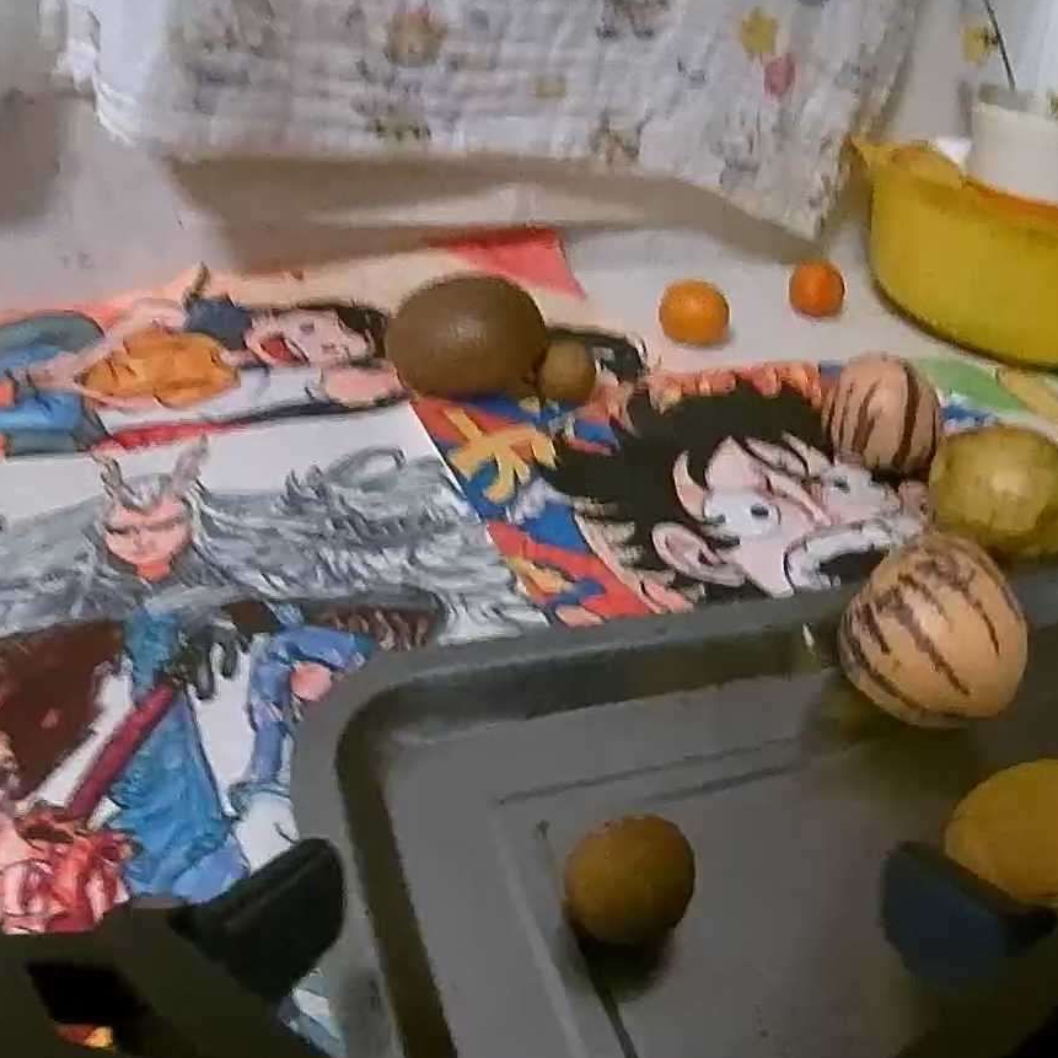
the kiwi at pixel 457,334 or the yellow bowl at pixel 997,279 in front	kiwi
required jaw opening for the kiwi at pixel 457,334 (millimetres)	67
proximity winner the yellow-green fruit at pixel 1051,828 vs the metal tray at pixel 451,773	yellow-green fruit
